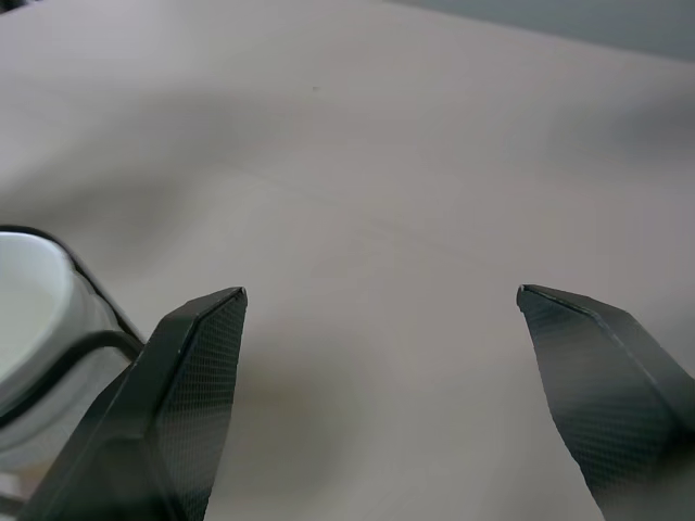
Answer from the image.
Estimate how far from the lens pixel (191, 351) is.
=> 0.069m
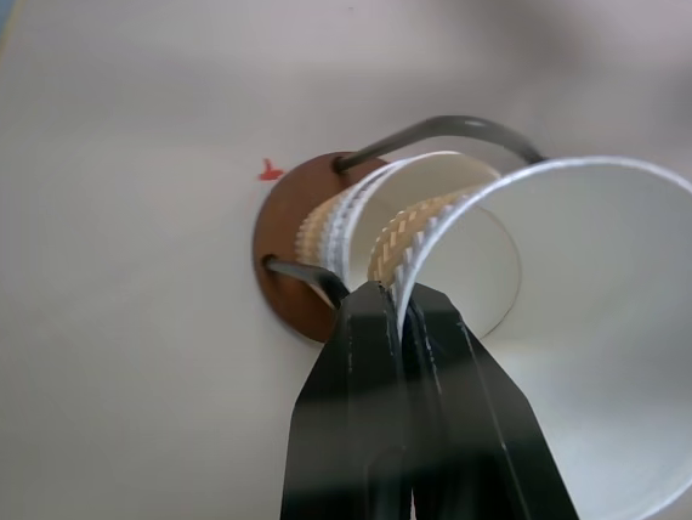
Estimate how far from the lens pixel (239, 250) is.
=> 0.255m
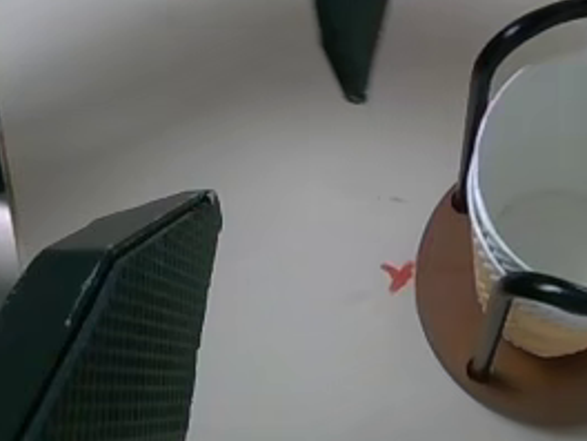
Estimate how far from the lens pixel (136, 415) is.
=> 0.081m
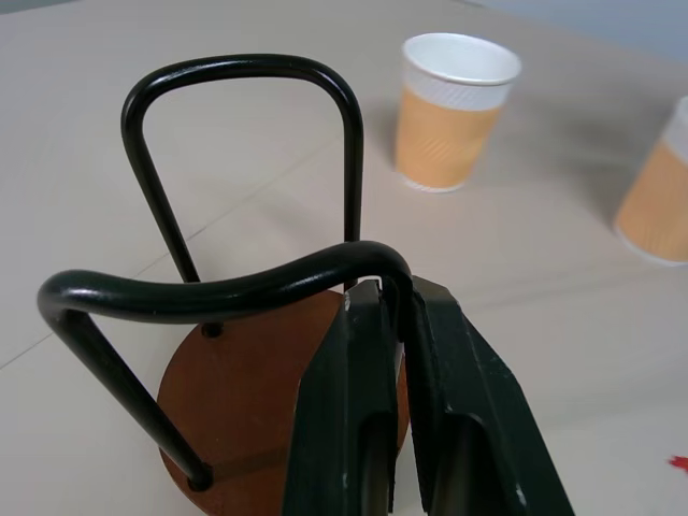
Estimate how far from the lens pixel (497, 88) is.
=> 0.247m
